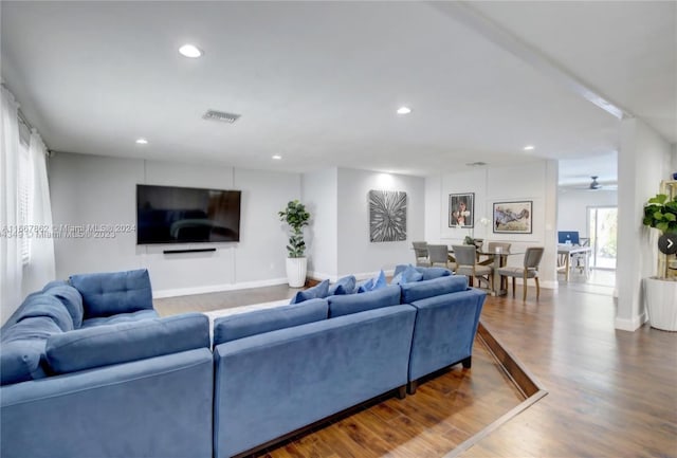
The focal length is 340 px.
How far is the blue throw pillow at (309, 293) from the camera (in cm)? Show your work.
Opposite edges: (290, 303), (329, 286)
Actual size ≈ 32.2 cm
Size in the image = √((329 − 290)² + (303 − 286)²) = 43 px
Depth = focal length × actual size ÷ size in the image = 340 × 32.2 ÷ 43 = 254.6 cm
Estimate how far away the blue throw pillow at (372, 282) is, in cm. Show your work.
Opposite edges: (356, 292), (384, 273)
Actual size ≈ 29.4 cm
Size in the image = √((384 − 356)² + (292 − 273)²) = 34 px
Depth = focal length × actual size ÷ size in the image = 340 × 29.4 ÷ 34 = 294.0 cm
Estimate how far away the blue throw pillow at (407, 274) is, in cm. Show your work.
Opposite edges: (392, 277), (423, 275)
Actual size ≈ 29.1 cm
Size in the image = √((423 − 392)² + (277 − 275)²) = 31 px
Depth = focal length × actual size ÷ size in the image = 340 × 29.1 ÷ 31 = 319.2 cm
